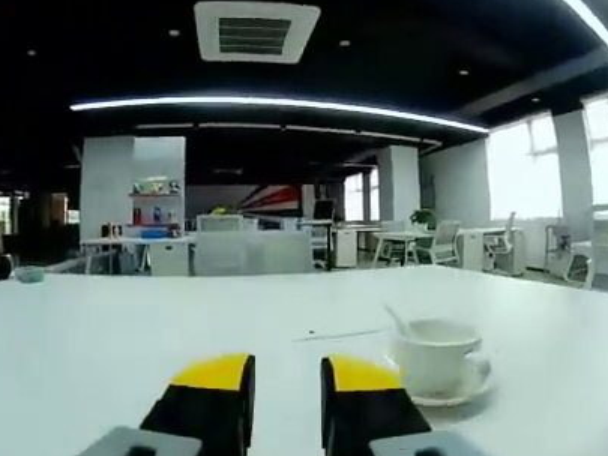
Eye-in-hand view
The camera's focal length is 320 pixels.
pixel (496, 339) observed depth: 41.9 centimetres.
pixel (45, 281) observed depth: 76.7 centimetres.
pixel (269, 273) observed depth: 118.9 centimetres.
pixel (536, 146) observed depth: 409.9 centimetres.
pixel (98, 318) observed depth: 51.5 centimetres.
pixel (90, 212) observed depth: 456.0 centimetres.
